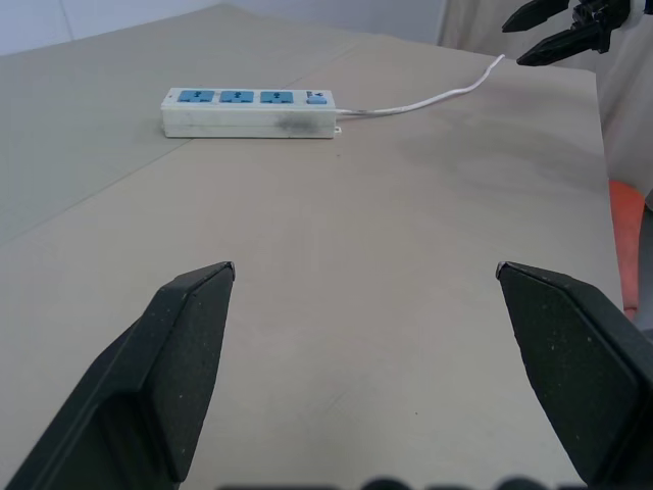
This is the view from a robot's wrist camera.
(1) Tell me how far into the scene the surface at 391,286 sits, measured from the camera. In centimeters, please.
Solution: 26
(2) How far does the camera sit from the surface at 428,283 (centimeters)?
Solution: 26
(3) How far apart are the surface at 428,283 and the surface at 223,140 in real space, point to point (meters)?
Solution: 0.25
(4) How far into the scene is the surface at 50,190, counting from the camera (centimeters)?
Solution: 31
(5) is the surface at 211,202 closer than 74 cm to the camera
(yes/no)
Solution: yes
